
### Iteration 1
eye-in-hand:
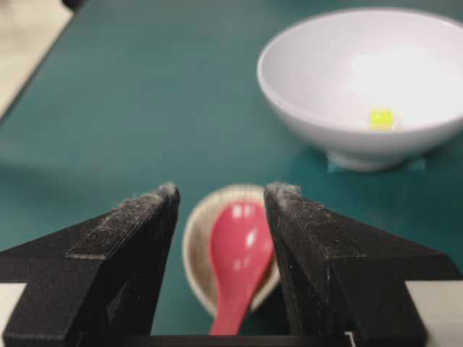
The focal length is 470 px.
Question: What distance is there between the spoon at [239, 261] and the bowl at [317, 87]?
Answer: About 0.169 meters.

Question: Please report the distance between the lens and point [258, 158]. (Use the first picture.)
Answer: About 0.359 meters.


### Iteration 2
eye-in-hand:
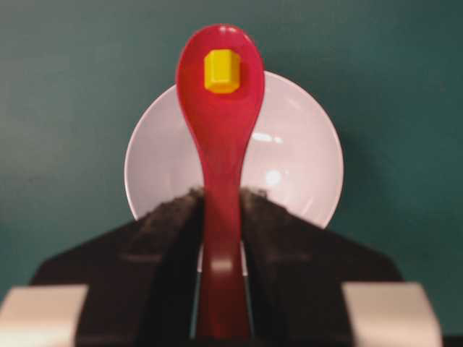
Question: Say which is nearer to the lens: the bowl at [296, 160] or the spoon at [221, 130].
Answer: The spoon.

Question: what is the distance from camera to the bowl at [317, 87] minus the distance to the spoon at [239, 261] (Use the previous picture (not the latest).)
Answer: About 0.104 meters.

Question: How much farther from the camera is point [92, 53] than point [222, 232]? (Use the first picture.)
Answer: About 0.241 meters.

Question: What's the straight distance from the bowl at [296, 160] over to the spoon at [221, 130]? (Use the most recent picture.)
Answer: About 0.210 meters.

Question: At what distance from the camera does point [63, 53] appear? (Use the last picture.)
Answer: About 0.436 meters.

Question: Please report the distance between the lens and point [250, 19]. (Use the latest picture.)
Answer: About 0.428 meters.

